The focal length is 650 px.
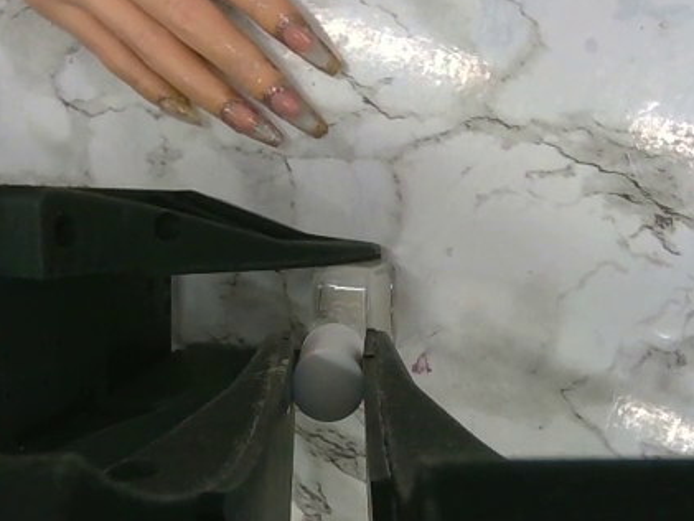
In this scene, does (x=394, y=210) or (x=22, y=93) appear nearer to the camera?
(x=394, y=210)

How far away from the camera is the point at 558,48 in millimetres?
211

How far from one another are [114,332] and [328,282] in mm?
69

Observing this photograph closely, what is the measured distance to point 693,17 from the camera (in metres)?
0.198

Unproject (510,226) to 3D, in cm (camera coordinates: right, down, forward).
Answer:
(5.6, -1.2, 22.2)

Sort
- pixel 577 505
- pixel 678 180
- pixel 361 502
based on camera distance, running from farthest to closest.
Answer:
pixel 361 502 → pixel 678 180 → pixel 577 505

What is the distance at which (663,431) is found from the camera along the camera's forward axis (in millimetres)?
215

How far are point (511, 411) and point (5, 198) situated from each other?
0.173 meters

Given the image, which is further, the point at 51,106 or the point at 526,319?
the point at 51,106

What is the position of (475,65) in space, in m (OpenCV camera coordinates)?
(0.044, -0.067, 0.220)

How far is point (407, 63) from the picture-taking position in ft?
0.743

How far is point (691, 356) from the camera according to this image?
209 millimetres

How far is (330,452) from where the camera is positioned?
0.832 feet

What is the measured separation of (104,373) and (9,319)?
1.91 inches

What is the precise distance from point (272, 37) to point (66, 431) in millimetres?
144

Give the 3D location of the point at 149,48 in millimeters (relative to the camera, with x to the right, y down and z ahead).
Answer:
(-72, -77, 236)

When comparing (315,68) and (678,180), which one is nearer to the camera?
(678,180)

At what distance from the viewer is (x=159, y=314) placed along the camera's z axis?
23.7 centimetres

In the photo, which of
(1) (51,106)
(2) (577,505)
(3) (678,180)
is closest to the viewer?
(2) (577,505)

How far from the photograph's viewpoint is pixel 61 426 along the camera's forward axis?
0.175 meters

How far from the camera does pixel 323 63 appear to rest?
228mm

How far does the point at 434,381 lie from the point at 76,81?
0.190m

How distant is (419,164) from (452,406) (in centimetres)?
8.9
